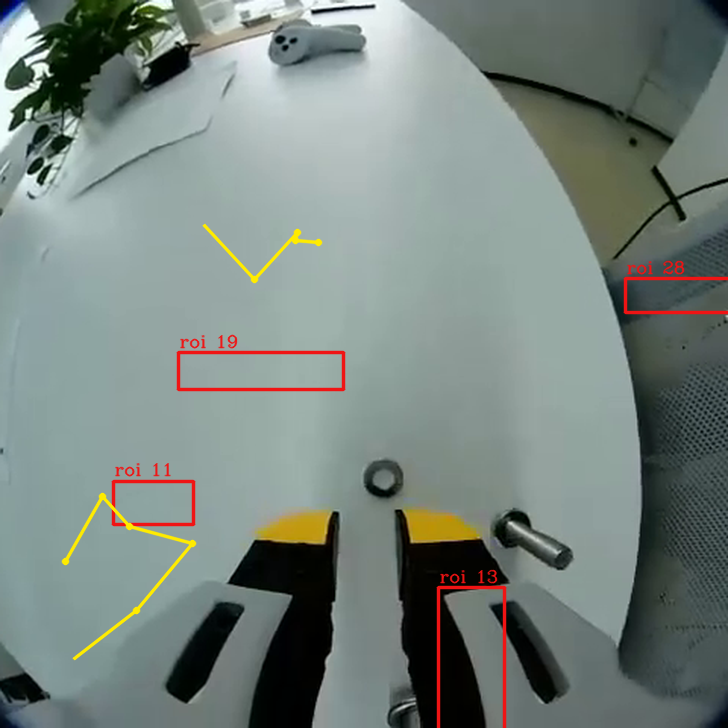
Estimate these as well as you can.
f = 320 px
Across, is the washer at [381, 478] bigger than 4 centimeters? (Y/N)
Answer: N
